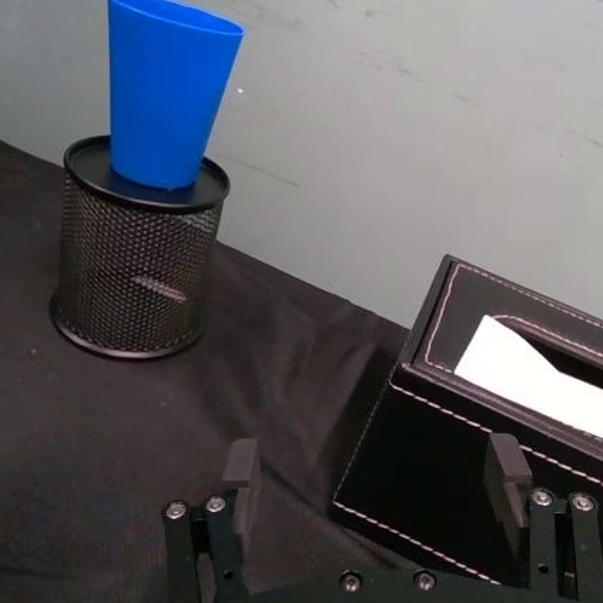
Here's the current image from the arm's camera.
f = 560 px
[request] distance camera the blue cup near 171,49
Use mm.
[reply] 242 mm
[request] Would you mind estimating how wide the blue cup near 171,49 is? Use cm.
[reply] 5.0 cm
